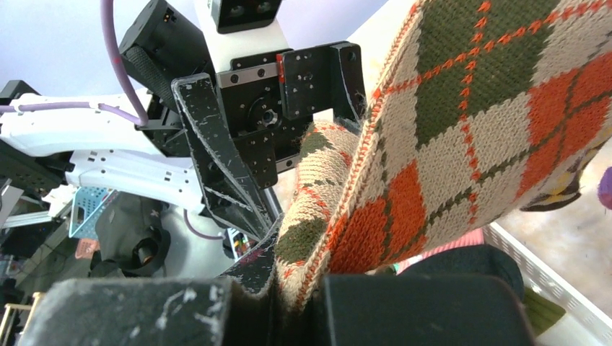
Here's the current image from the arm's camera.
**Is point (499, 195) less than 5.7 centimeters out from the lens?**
no

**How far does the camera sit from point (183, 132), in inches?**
Around 12.3 inches.

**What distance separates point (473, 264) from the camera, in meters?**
Looks like 0.317 meters.

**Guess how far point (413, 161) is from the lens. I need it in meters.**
About 0.090 meters from the camera.

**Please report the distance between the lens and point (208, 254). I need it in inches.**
Around 26.8 inches.

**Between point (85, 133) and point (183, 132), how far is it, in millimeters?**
Approximately 137 millimeters.

